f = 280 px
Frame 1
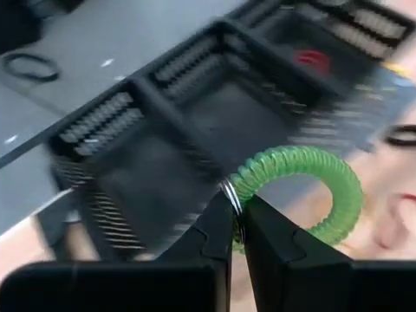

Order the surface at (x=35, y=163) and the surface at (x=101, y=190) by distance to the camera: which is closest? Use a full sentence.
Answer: Of the surface at (x=35, y=163) and the surface at (x=101, y=190), the lower depth value goes to the surface at (x=101, y=190).
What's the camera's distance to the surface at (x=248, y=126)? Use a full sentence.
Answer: The z-distance from the camera to the surface at (x=248, y=126) is 306 millimeters.
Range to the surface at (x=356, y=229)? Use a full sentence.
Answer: Relative to the camera, the surface at (x=356, y=229) sits at a depth of 364 millimeters.
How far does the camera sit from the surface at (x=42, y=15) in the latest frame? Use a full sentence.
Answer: Measured from the camera, the surface at (x=42, y=15) in the latest frame is 2110 millimeters away.
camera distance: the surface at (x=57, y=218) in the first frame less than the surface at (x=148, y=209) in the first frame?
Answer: Nope
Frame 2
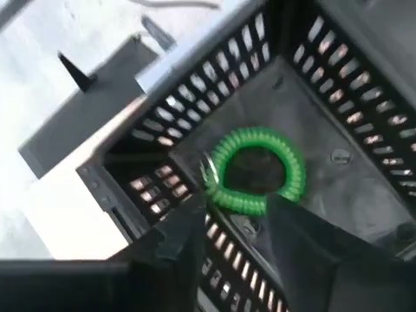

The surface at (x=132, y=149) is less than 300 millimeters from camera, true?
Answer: Yep
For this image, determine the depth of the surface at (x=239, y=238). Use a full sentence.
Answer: In this image, the depth of the surface at (x=239, y=238) is roughly 161 millimeters.
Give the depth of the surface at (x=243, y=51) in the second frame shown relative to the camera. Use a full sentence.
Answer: Seen from the camera, the surface at (x=243, y=51) in the second frame shown lies at a depth of 125 millimeters.
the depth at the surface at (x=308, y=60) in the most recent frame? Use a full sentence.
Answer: The surface at (x=308, y=60) in the most recent frame lies at roughly 133 millimeters from the camera.
